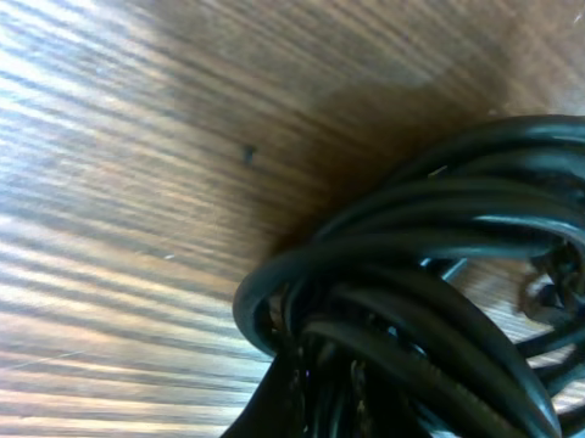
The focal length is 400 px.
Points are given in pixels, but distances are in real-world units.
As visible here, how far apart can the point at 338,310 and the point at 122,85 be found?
2.18 inches

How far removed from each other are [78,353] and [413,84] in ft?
0.304

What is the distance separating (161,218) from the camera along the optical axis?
79 millimetres

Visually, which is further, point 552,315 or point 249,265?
point 552,315

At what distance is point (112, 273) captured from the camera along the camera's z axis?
0.083 metres

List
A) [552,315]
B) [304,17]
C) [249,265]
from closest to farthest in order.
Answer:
[304,17], [249,265], [552,315]

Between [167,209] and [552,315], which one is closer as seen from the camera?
[167,209]

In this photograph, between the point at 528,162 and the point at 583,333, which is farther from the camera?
the point at 583,333

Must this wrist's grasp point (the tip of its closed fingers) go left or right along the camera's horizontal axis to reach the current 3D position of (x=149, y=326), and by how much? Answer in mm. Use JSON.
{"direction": "left", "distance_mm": 41}

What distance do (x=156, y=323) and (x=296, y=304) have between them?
0.113ft

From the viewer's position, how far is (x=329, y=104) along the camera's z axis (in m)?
0.074

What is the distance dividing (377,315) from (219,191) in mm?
39

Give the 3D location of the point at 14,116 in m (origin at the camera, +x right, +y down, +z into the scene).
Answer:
(-0.043, -0.016, 0.065)

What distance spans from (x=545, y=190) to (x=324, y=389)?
5.9cm

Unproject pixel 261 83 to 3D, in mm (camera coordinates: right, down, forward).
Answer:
(-5, -24, 70)

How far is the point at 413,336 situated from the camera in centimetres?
7.1

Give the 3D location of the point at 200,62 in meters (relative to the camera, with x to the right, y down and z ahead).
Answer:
(-0.015, -0.025, 0.066)

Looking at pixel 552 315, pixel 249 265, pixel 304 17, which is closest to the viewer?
pixel 304 17

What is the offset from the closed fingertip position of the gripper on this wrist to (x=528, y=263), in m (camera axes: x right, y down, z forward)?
(0.061, -0.021, 0.015)

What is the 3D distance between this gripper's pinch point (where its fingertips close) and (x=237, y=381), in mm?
30

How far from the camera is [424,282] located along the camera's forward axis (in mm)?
74

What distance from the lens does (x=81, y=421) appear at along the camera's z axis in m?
0.105

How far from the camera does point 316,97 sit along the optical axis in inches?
2.88

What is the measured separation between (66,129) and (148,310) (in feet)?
0.139

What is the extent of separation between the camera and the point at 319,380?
3.11 inches

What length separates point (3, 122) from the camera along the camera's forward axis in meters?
0.065

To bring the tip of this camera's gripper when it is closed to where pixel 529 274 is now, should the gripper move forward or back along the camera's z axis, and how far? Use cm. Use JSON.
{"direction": "forward", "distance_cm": 1.8}
